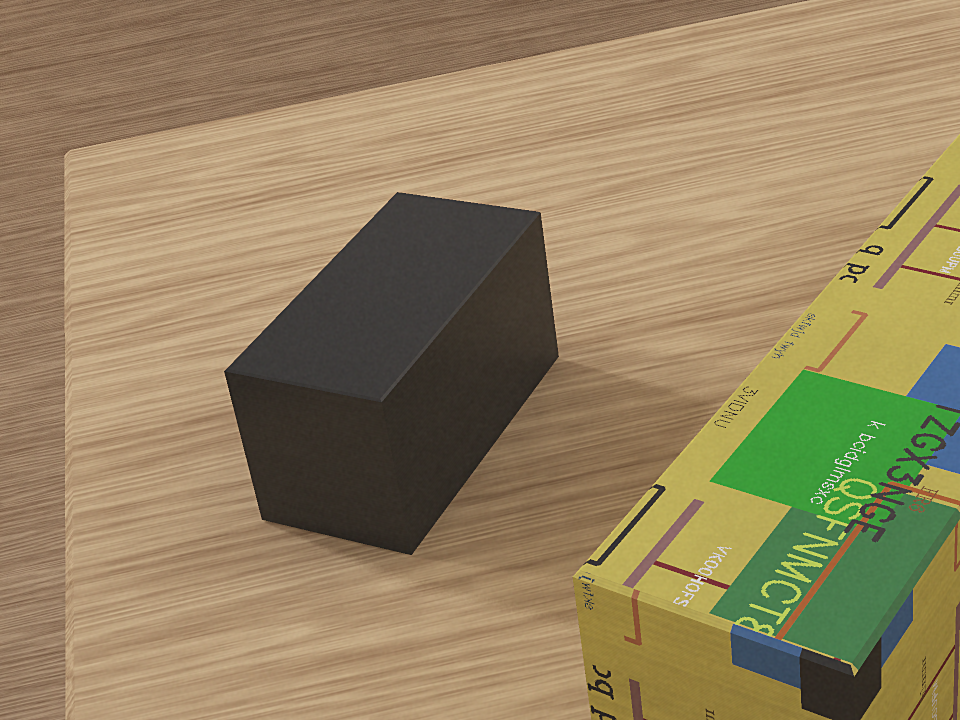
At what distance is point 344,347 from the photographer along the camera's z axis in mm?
302

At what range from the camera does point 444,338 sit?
305mm

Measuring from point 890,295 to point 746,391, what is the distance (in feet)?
0.101

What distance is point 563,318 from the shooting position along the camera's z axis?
36.1 centimetres

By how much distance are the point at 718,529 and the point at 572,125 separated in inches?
8.38

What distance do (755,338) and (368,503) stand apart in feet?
0.288

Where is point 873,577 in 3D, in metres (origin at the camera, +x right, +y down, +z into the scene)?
(0.047, 0.026, 0.218)

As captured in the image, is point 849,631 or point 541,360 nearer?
point 849,631

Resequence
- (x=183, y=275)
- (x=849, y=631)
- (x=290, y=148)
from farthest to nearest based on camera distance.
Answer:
(x=290, y=148)
(x=183, y=275)
(x=849, y=631)

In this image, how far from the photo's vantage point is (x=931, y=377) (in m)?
0.249

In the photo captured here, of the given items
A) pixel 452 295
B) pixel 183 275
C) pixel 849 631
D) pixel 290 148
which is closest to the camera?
pixel 849 631

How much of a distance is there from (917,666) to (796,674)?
2.2cm

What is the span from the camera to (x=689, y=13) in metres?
2.704

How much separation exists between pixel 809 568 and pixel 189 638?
11.8 centimetres

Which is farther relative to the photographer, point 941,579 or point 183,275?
point 183,275

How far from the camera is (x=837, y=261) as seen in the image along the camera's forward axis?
365mm

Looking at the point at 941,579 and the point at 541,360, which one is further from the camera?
the point at 541,360

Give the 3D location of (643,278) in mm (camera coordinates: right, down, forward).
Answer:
(33, -17, 369)

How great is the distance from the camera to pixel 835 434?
242 mm

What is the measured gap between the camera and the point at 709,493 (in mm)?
235

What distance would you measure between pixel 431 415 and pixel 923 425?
93mm

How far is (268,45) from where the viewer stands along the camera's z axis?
2804 millimetres

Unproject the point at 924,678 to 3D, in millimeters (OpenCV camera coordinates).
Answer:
(56, 40, 230)
